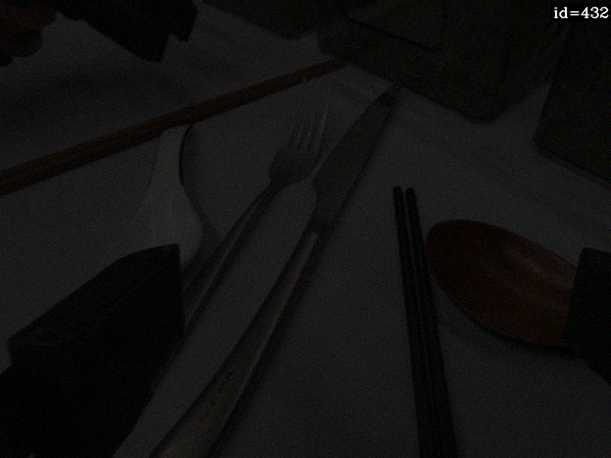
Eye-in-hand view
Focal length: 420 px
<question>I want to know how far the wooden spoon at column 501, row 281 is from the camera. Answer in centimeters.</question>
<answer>14.8cm</answer>
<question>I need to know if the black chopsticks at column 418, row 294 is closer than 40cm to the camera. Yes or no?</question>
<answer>Yes</answer>
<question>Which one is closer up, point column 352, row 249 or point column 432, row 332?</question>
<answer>Point column 432, row 332</answer>
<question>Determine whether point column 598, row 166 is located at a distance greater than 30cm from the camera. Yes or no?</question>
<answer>No</answer>
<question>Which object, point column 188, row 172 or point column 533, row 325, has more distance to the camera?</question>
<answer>Point column 188, row 172</answer>
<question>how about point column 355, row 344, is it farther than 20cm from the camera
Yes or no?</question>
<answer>No</answer>
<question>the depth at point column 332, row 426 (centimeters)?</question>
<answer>13.2cm</answer>
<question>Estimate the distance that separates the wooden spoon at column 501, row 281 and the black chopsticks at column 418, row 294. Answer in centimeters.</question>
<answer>3.0cm</answer>
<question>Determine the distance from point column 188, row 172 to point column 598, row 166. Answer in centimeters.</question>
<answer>20.3cm</answer>
